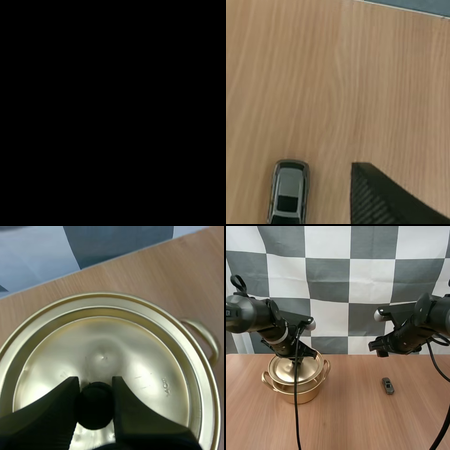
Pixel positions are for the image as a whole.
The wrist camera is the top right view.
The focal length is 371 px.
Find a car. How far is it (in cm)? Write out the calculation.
Pixel: (288, 223)
Edge pixels: (268, 209), (305, 212)
Size in the image = √((305 - 268)² + (212 - 209)²) = 37 px
True size ≈ 2.5 cm
Depth = focal length · true size / size in the image = 371 · 2.5 / 37 = 25.1 cm
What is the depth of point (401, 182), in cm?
27.7
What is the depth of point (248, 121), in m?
0.290
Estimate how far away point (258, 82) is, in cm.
30.3
